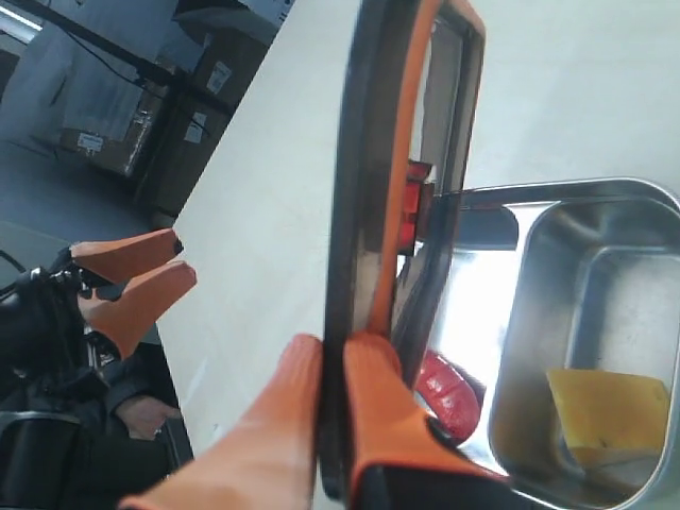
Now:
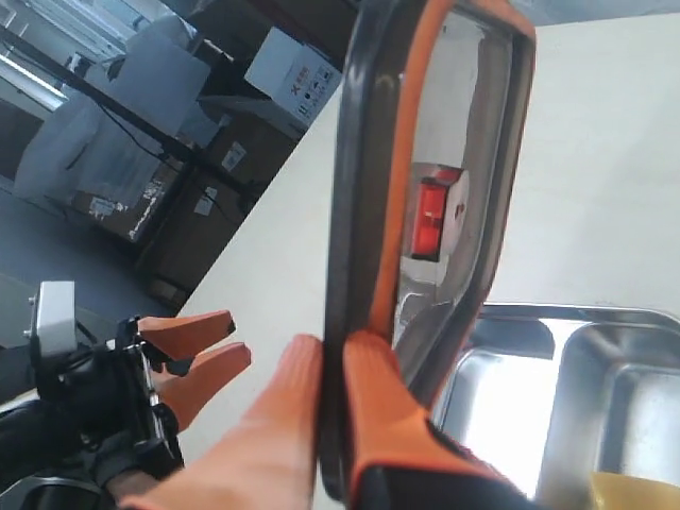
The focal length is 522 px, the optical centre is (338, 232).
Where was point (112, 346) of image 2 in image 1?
[35, 275]
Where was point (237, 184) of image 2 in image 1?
[224, 106]
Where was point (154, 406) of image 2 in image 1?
[87, 335]
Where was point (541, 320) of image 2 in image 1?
[506, 206]
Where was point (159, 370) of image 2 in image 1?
[88, 296]
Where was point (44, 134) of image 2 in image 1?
[20, 71]
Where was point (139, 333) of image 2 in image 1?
[74, 259]
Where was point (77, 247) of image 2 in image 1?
[73, 186]
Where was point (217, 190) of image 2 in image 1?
[205, 115]
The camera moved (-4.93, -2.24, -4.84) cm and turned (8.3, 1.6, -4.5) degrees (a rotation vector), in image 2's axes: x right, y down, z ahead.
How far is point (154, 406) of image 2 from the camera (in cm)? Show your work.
Match in image 1: (87, 335)
Lens distortion: small
With the camera's turn undone = (87, 335) rotated by (-8.3, -1.6, 4.5) degrees = (48, 396)
Parallax in x = 48 - 154 = -106 px
Pixels from centre = 48 - 338 = -290 px
Depth = (focal length × move right - pixels from centre × move ahead) / parallax = (522 × (-4.93) - (-290) × (-4.84)) / (-106) = (-2573.46 - 1403.6) / (-106) = -3977.06 / (-106) = 37.5 cm
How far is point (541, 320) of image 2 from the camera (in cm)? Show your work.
Match in image 1: (506, 206)
Lens distortion: small
With the camera's turn undone = (506, 206) rotated by (-8.3, -1.6, 4.5) degrees = (489, 294)
Parallax in x = 489 - 541 = -52 px
Pixels from centre = 489 - 338 = 151 px
Depth = (focal length × move right - pixels from centre × move ahead) / parallax = (522 × (-4.93) - 151 × (-4.84)) / (-52) = (-2573.46 - (-730.84)) / (-52) = -1842.62 / (-52) = 35.4 cm
